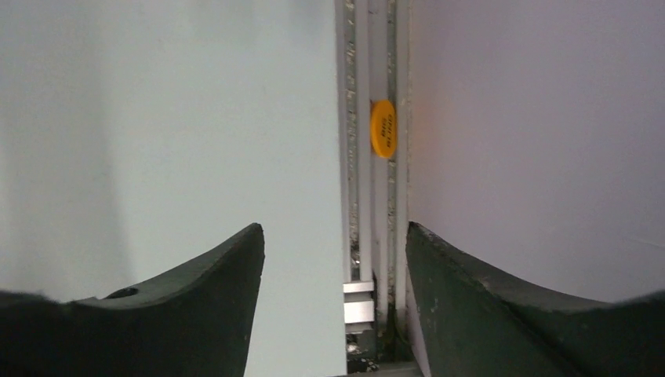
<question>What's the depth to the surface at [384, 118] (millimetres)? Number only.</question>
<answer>279</answer>
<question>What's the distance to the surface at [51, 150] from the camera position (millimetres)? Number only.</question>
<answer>228</answer>
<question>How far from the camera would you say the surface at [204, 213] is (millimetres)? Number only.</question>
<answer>247</answer>
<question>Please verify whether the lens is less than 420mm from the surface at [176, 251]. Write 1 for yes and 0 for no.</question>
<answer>1</answer>
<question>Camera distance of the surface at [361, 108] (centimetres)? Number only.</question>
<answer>26.7</answer>
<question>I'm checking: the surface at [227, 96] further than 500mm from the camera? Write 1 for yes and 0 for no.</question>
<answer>0</answer>
